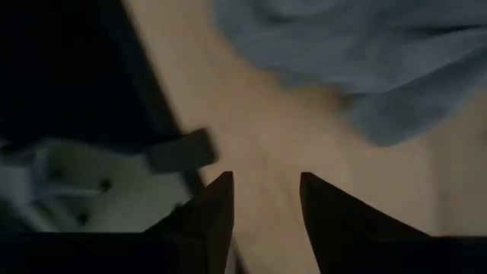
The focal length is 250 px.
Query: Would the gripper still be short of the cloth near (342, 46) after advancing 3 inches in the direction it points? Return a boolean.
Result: false
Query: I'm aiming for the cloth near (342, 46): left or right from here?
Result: Right, that's it.
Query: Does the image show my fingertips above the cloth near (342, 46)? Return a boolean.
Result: False.
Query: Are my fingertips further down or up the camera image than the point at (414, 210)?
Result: In the camera image, the fingertips appear further up.
